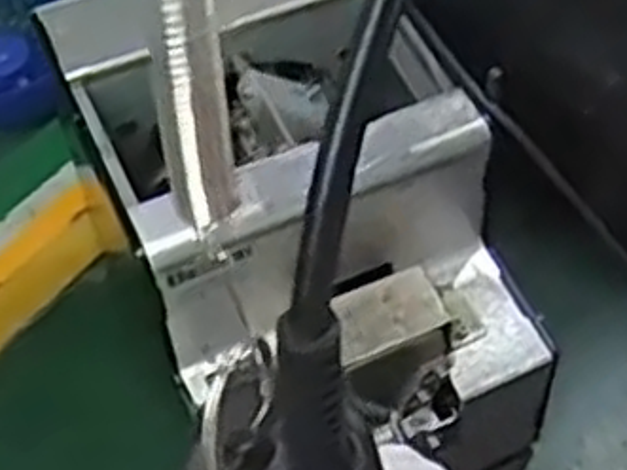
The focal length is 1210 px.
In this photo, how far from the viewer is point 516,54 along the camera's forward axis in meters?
0.521

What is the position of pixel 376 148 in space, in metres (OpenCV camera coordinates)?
(0.020, -0.028, 0.392)

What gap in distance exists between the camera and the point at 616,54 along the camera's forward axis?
19.79 inches

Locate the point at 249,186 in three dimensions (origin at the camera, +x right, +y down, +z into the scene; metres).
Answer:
(-0.020, -0.015, 0.385)

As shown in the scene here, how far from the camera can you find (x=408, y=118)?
39.7cm

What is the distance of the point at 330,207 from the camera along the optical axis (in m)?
0.181

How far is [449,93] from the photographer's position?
1.326ft

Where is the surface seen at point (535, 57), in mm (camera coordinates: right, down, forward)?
(96, -77, 516)

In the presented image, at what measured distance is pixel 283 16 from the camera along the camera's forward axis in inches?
17.07

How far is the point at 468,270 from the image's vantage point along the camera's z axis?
440mm

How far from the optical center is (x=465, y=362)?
0.425m

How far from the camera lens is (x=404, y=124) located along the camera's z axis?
0.396 meters
